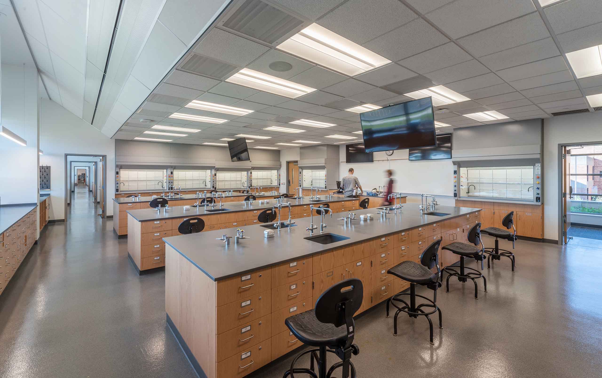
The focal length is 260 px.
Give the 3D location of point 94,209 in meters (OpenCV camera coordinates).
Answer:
(-9.02, 0.91, 11.44)

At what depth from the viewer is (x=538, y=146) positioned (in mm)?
5930

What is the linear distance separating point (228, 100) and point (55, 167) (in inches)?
300

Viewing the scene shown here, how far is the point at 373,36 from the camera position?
8.13 feet

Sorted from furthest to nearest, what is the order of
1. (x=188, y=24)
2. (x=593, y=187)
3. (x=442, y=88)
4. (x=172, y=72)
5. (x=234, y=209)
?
(x=593, y=187) > (x=234, y=209) > (x=442, y=88) > (x=172, y=72) > (x=188, y=24)

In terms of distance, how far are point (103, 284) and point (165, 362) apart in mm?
2288

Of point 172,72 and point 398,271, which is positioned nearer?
point 398,271

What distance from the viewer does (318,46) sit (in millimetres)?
2793

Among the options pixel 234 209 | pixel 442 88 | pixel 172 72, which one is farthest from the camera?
pixel 234 209

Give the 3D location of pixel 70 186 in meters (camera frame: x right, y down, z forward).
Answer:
(-12.04, -0.14, 13.63)

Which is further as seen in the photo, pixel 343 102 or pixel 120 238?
pixel 120 238

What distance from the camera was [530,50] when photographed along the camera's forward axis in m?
2.76

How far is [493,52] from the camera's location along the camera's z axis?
278 cm

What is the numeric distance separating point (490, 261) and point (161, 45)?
601 centimetres

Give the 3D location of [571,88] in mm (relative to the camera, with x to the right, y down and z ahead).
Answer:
(4074, -1515, 3938)

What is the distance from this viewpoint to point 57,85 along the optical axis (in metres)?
6.35

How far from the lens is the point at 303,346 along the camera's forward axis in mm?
2350

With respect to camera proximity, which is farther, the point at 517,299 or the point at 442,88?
the point at 442,88

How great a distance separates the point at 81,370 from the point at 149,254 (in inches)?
86.2

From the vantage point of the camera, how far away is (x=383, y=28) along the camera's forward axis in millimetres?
2334

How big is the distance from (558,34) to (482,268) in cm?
345

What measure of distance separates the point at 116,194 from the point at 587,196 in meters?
15.1

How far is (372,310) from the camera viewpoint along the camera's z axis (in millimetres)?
3023
